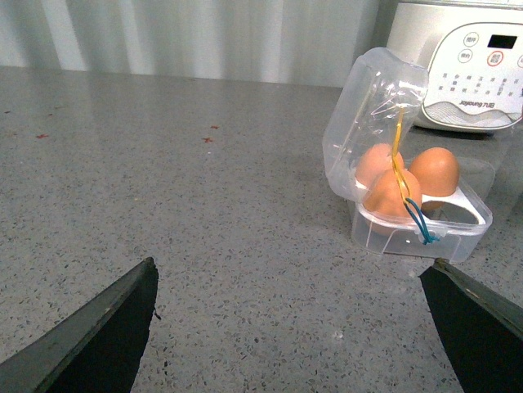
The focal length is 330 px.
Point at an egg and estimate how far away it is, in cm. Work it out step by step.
Position in the image: (435, 168)
Opposite edges: (425, 150), (449, 194)
Span in pixels = √((449 − 425)² + (194 − 150)²) = 50 px
Physical span ≈ 4.3 cm
Depth = focal length × physical span / span in pixels = 330 × 4.3 / 50 = 28.4 cm
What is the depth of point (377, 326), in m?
0.202
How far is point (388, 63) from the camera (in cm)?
20.3
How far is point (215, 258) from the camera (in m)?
0.245
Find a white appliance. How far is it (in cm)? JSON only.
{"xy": [467, 42], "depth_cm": 42.1}
